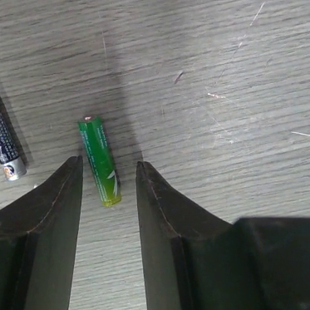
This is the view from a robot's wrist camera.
the green battery at pixel (97,146) end-to-end length (millimetres):
43
width (the green battery at pixel (97,146)) (millimetres):
11
the green battery at pixel (97,146) z distance from camera (millimetres):
145
